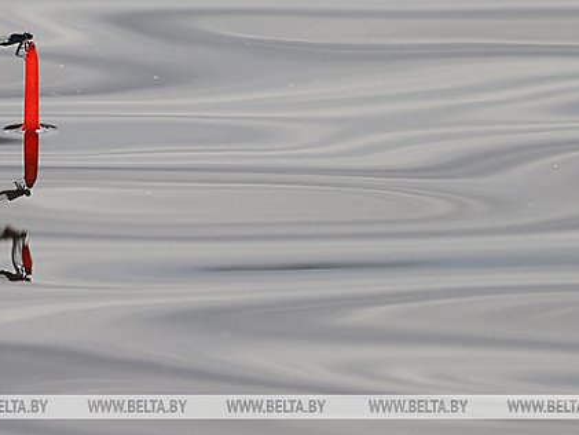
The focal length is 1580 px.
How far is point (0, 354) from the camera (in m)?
0.558
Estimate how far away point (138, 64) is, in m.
0.555
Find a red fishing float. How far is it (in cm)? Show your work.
Pixel: (32, 88)
Edge pixels: (30, 131), (32, 40)
Size in pixels = √((32 - 30)² + (131 - 40)²) = 91 px
Real size ≈ 3.2 cm
Depth = focal length · real size / size in pixels = 1580 · 3.2 / 91 = 55.6 cm
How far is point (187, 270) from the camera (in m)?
0.557
